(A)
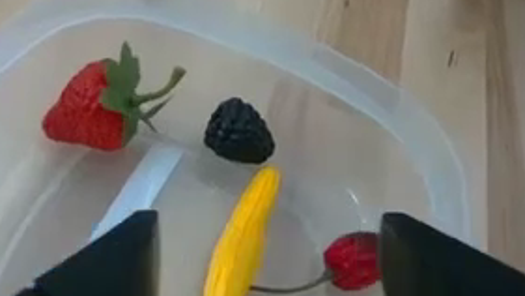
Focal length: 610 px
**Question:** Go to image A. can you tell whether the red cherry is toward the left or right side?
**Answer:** right

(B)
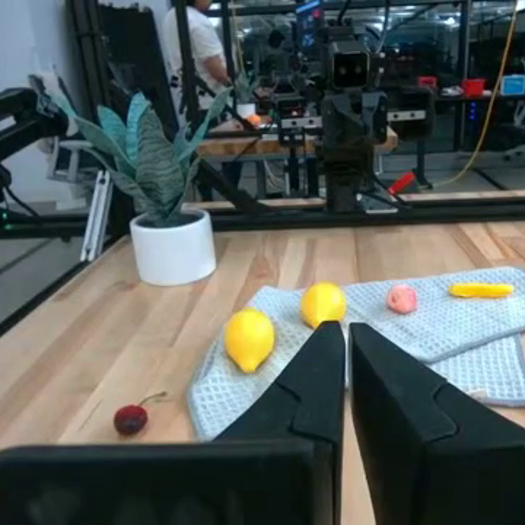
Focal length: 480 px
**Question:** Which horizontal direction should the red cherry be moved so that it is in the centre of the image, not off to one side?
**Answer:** right

